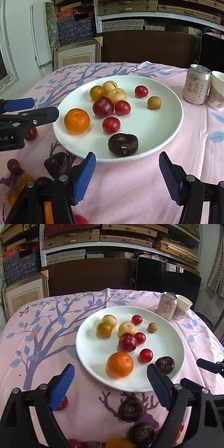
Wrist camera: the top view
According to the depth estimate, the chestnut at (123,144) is 160 mm from the camera.
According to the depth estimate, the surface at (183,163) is 150 mm from the camera.
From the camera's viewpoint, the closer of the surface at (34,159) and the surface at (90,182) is the surface at (90,182).
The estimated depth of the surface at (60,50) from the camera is 1206 mm.
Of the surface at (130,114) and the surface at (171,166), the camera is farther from the surface at (130,114).
